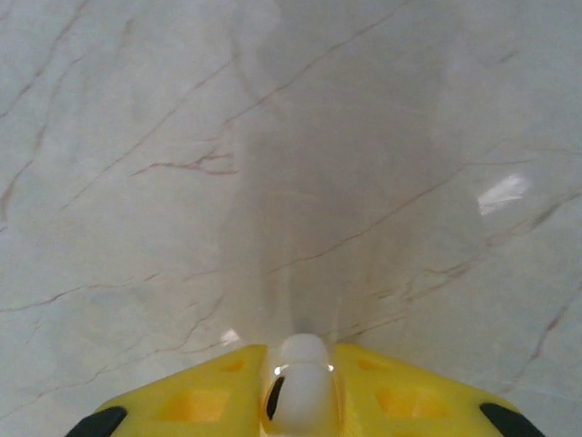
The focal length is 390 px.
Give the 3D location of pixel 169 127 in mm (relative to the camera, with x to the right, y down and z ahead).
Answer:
(-23, -17, 74)

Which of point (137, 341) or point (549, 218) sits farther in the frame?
point (137, 341)

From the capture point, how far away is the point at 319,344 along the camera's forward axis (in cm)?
8.6

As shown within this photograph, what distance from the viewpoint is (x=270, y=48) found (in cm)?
6.6

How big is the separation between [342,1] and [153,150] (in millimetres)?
44

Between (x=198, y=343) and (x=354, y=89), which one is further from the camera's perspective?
(x=198, y=343)

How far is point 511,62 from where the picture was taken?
6.1 cm

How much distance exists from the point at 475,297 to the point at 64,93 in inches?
3.57

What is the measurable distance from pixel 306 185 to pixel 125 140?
0.037 metres

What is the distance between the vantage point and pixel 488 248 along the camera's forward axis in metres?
0.075

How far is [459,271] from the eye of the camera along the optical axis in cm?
7.8

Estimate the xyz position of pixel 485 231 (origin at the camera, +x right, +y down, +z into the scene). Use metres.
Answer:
(0.037, 0.002, 0.073)

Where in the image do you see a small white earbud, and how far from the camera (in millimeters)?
[300, 400], 74 millimeters

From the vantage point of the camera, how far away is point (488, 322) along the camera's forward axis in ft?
0.268

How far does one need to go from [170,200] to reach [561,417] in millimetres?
101

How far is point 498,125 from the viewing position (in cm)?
6.5

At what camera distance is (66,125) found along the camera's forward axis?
7.7 cm
